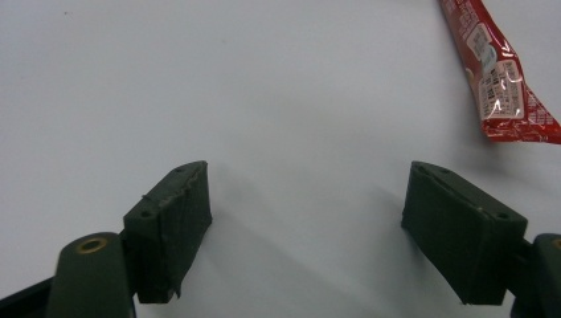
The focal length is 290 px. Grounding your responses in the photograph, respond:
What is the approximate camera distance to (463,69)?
14.7cm

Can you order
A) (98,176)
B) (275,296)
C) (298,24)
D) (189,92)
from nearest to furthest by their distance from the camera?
1. (275,296)
2. (98,176)
3. (189,92)
4. (298,24)

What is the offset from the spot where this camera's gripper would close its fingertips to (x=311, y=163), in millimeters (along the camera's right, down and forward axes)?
(4, -5, 9)

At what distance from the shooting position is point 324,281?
100 millimetres

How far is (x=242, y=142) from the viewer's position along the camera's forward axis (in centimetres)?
12.6

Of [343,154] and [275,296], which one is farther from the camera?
[343,154]

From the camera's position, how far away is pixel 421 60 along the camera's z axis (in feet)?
0.494

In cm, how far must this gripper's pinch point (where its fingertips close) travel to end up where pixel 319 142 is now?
2.1

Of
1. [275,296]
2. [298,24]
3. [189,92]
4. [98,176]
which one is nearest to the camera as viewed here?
[275,296]

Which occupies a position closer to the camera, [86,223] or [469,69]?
[86,223]

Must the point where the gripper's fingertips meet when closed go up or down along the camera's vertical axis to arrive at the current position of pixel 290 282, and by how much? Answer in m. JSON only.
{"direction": "down", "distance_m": 0.036}

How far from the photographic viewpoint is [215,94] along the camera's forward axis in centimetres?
14.0

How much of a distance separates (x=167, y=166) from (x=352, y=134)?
81mm

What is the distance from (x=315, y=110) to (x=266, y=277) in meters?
0.075

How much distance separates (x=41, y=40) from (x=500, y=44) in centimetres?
23.0

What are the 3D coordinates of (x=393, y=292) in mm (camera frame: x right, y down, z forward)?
(39, 45, 98)

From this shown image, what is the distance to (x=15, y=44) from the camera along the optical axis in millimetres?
159

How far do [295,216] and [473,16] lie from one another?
12.8 cm

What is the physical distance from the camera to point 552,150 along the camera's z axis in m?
0.124

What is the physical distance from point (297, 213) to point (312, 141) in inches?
1.33

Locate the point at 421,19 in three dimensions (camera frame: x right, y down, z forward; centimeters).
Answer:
(8.3, -8.2, 16.7)

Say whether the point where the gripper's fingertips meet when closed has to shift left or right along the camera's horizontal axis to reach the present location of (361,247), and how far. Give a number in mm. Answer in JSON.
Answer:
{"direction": "right", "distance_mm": 21}

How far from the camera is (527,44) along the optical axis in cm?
15.6

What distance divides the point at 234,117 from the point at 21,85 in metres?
0.111

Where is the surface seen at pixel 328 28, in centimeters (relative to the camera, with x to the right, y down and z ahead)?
(2.8, -7.4, 16.3)

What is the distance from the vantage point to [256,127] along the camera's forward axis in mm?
130
